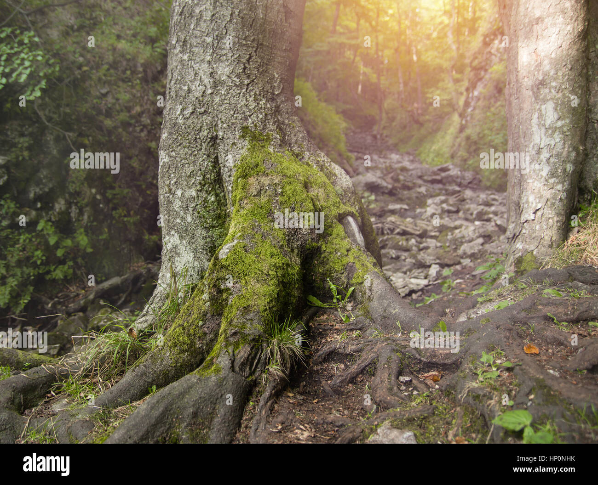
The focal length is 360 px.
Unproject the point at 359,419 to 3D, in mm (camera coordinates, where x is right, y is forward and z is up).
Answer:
(438, 2619, -1280)

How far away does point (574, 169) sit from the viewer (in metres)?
3.98

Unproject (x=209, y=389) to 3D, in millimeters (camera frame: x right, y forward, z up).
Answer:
(-636, 2584, -1049)

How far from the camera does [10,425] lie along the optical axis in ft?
9.07

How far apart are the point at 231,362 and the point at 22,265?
19.8 ft

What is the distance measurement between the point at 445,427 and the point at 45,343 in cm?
602

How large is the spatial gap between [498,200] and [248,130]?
863 cm

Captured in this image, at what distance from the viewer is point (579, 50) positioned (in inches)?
153

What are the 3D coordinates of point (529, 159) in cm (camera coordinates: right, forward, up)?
(267, 419, 96)

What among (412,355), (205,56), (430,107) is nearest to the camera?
(412,355)

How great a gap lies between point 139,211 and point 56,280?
7.35 feet

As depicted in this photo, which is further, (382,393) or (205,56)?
(205,56)

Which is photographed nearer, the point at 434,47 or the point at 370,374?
the point at 370,374

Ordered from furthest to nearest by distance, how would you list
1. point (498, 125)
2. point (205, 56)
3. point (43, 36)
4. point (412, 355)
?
point (498, 125)
point (43, 36)
point (205, 56)
point (412, 355)

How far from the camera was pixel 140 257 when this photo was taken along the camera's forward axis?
325 inches

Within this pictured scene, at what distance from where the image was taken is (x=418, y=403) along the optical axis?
8.54ft

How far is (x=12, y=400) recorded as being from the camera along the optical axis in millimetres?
2953

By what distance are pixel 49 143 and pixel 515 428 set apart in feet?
28.7

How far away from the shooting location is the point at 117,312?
22.3 ft

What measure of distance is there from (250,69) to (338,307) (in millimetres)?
2929

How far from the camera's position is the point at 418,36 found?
21.4 meters

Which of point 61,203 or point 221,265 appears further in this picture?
point 61,203

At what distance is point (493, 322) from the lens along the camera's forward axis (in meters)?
3.02
